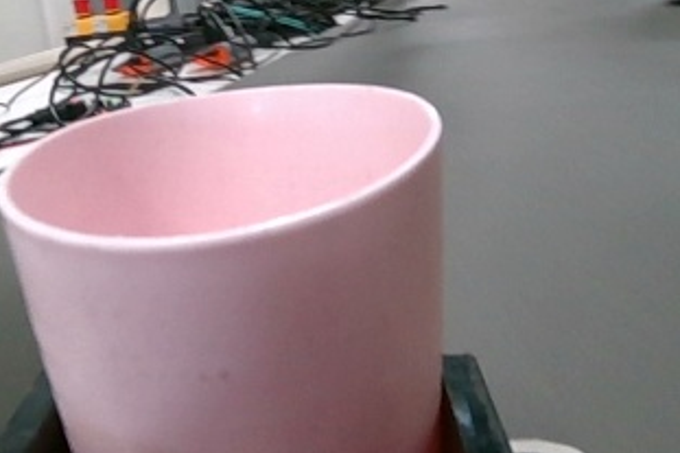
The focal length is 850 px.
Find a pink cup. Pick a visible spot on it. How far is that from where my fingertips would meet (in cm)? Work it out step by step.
Where the fingertips would meet: at (266, 432), depth ~ 16.4 cm
Pink cup: at (228, 254), depth ~ 9.8 cm
Ahead = object depth - fingertip depth = 9.8 - 16.4 = -6.6 cm
Right of the fingertips ~ 0.0 cm
Down from the fingertips ~ -4.6 cm
Straight-line distance = sqrt(ahead**2 + right**2 + down**2) = sqrt((-6.6)**2 + 0.0**2 + (-4.6)**2) = 8.0 cm
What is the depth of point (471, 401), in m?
0.136
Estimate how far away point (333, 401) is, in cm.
10.7
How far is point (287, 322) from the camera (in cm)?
10.2
